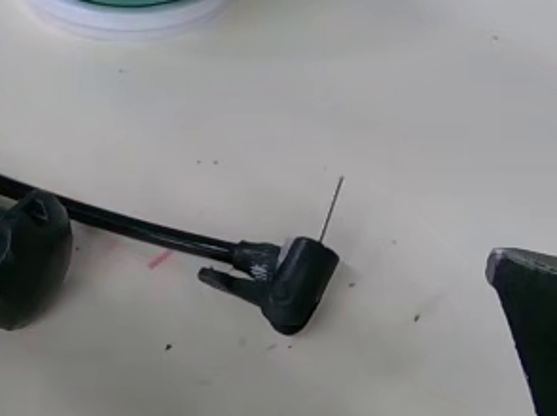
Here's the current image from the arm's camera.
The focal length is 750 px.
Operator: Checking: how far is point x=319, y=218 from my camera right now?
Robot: 28.5 centimetres
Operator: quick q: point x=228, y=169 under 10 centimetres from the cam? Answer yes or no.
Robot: No
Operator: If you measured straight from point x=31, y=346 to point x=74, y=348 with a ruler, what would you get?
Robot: 1.4 centimetres
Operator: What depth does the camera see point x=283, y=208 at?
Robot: 28.6 centimetres
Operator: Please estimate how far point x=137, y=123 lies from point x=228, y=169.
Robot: 4.3 centimetres
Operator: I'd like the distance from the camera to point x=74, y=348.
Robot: 23.3 centimetres
